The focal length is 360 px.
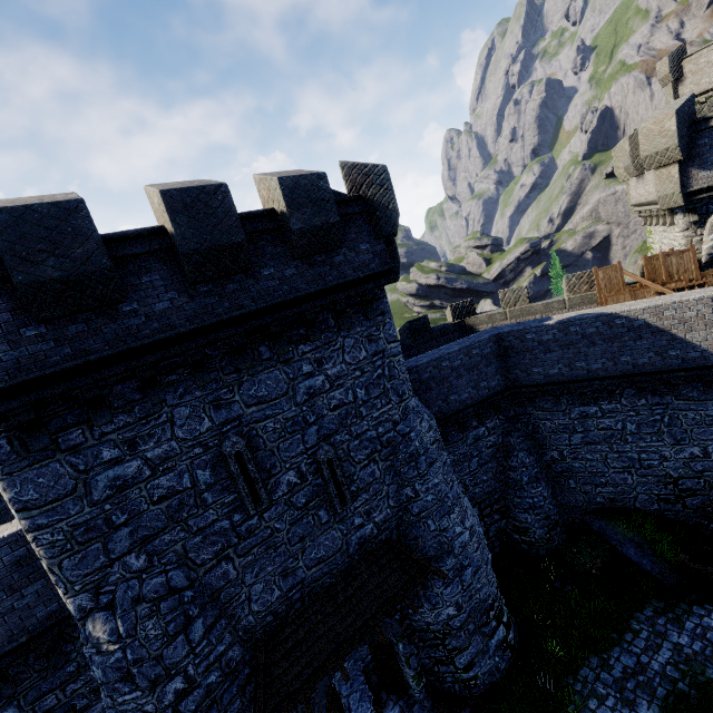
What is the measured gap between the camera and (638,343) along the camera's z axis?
13.4 m

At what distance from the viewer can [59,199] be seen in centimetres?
599

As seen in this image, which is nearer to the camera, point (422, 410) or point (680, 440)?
point (422, 410)

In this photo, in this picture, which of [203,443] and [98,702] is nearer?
[203,443]

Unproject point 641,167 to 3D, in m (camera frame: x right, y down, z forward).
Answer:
(13.25, -8.79, 16.59)

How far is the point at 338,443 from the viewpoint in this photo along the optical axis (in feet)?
33.7

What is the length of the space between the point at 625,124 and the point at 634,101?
13.4 feet

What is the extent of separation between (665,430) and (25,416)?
65.9 ft

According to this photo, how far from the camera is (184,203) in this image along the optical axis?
275 inches

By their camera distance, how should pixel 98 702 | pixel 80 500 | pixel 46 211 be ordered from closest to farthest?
pixel 46 211, pixel 80 500, pixel 98 702

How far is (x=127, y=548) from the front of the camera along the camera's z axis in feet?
24.5

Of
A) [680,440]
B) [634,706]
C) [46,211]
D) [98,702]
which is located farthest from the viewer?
[680,440]

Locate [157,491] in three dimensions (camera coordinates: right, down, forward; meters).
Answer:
(-4.33, 2.94, 7.75)

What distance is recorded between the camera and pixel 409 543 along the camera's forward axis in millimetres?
11641

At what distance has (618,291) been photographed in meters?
16.2

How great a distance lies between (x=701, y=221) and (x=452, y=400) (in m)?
13.0

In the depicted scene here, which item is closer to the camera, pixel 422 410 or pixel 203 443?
pixel 203 443

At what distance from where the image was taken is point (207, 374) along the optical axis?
811cm

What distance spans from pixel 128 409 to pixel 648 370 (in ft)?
55.5

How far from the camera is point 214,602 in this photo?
27.8 feet

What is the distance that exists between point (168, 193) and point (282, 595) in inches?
391

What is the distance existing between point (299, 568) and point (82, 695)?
6918mm

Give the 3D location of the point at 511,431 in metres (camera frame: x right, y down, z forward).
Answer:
(7.19, 3.48, 16.50)
